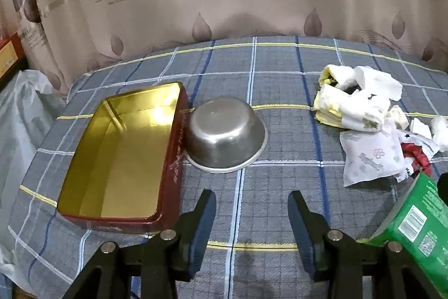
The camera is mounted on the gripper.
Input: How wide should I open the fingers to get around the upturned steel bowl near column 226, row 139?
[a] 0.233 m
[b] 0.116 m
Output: [b] 0.116 m
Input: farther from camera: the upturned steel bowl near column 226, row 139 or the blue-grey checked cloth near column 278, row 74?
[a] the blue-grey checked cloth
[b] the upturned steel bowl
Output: [a] the blue-grey checked cloth
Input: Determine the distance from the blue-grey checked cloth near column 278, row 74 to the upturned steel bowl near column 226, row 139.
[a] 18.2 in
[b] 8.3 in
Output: [b] 8.3 in
